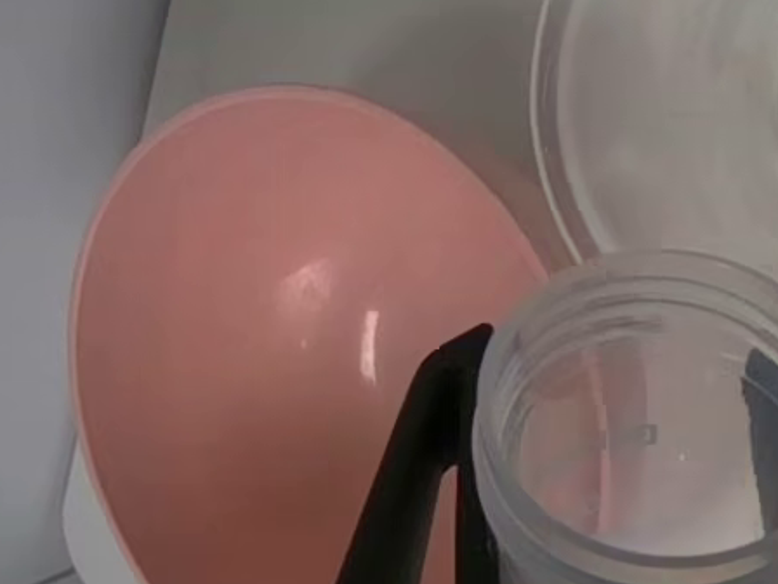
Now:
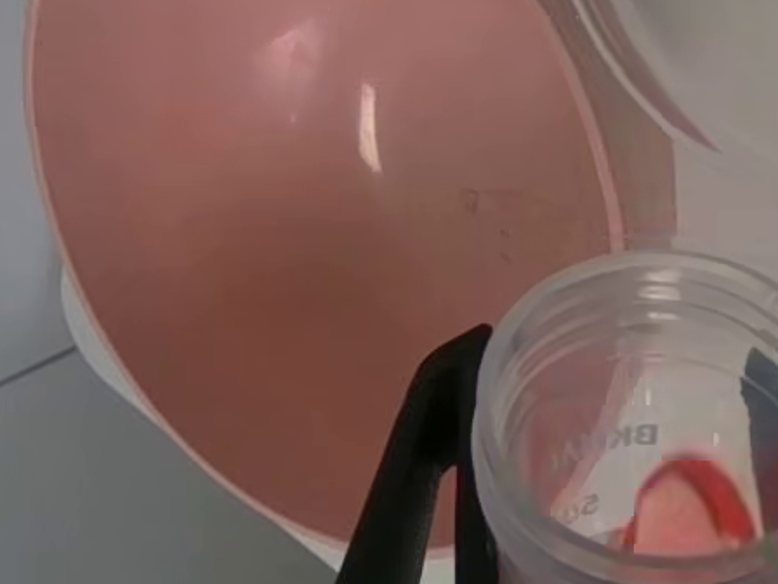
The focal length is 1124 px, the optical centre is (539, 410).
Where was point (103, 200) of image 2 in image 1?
[130, 414]
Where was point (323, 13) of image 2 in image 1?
[334, 254]
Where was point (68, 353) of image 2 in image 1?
[65, 575]
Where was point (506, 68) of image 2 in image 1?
[492, 300]
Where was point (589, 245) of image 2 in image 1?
hidden
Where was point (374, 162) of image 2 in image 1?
[372, 377]
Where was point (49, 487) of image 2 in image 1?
out of view
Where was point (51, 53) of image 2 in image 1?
[97, 286]
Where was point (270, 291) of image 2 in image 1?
[274, 498]
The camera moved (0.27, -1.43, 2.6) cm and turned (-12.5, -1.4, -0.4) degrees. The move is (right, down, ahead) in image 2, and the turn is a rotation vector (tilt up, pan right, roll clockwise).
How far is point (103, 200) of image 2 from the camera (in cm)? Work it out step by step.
Match in image 1: (130, 414)
Lens distortion: small
Without the rotation = (130, 414) rotated by (12.5, 1.4, 0.4) degrees = (153, 163)
Parallax in x = 153 - 103 = 50 px
Pixels from centre = 153 - 539 = -386 px
Depth = (focal length * move right - pixels from centre * move ahead) / parallax = (1124 * 0.27 - (-386) * 2.6) / 50 = (303.48 - (-1003.6)) / 50 = 1307.08 / 50 = 26.1 cm
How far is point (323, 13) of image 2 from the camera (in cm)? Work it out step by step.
Match in image 1: (334, 254)
Lens distortion: small
Without the rotation = (334, 254) rotated by (12.5, 1.4, 0.4) degrees = (354, -8)
Parallax in x = 354 - 323 = 31 px
Pixels from centre = 354 - 539 = -185 px
Depth = (focal length * move right - pixels from centre * move ahead) / parallax = (1124 * 0.27 - (-185) * 2.6) / 31 = (303.48 - (-481)) / 31 = 784.48 / 31 = 25.3 cm
